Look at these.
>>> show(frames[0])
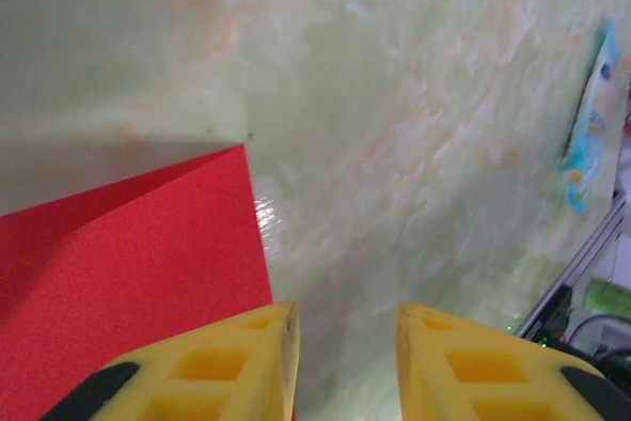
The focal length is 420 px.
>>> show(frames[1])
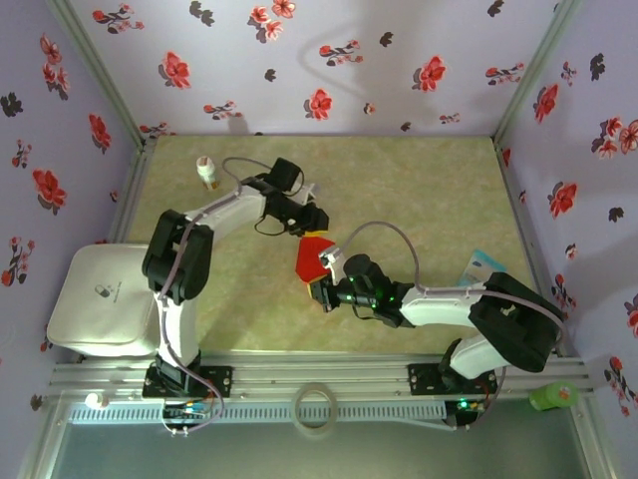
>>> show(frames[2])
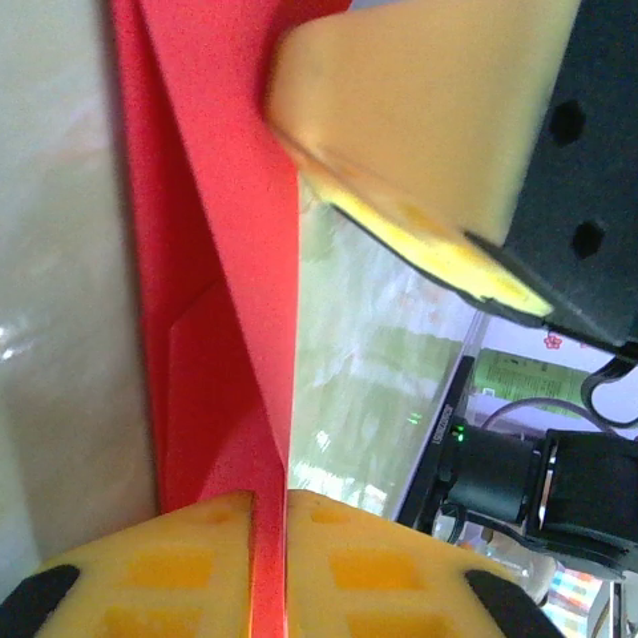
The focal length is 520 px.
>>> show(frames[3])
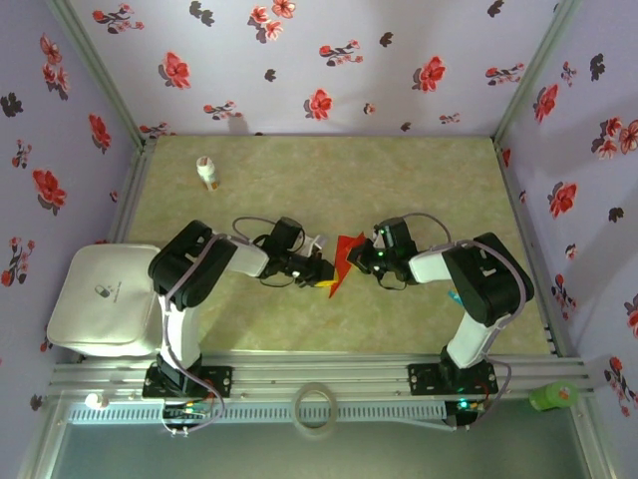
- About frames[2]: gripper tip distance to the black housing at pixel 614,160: 7.5 cm
